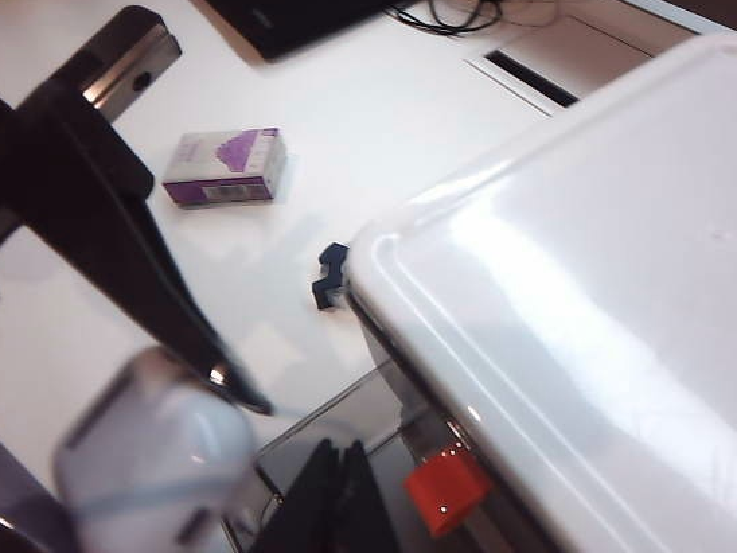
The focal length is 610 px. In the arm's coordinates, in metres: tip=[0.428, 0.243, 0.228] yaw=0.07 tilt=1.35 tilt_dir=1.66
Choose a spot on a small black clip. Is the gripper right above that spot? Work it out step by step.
Small black clip: at (328, 283)
Spot straight below the gripper: (373, 550)
Gap right in the image: about -0.053 m
Gap up in the image: about 0.187 m
Image right, in the arm's axes = (cos(yaw), sin(yaw)) = (cos(0.07), sin(0.07)) = (0.998, 0.070)
Image up, in the arm's axes = (-sin(yaw), cos(yaw)) = (-0.070, 0.998)
Move = gap right * image right + gap up * image up = -0.053 * (0.998, 0.070) + 0.187 * (-0.070, 0.998) = (-0.066, 0.183) m
Target = tip + move = (0.428, 0.243) + (-0.066, 0.183) = (0.362, 0.426) m
Distance to move = sqrt((-0.066)^2 + 0.183^2) = 0.195 m
Lined up (within 0.02 m)? 0.195 >= 0.02, so no
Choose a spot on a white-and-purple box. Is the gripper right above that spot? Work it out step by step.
White-and-purple box: at (218, 166)
Spot straight below the gripper: (373, 550)
Gap right in the image: about -0.140 m
Gap up in the image: about 0.290 m
Image right, in the arm's axes = (cos(yaw), sin(yaw)) = (cos(0.07), sin(0.07)) = (0.998, 0.070)
Image up, in the arm's axes = (-sin(yaw), cos(yaw)) = (-0.070, 0.998)
Move = gap right * image right + gap up * image up = -0.140 * (0.998, 0.070) + 0.290 * (-0.070, 0.998) = (-0.160, 0.280) m
Target = tip + move = (0.428, 0.243) + (-0.160, 0.280) = (0.268, 0.523) m
Distance to move = sqrt((-0.160)^2 + 0.280^2) = 0.322 m
Lined up (within 0.02 m)? 0.322 >= 0.02, so no
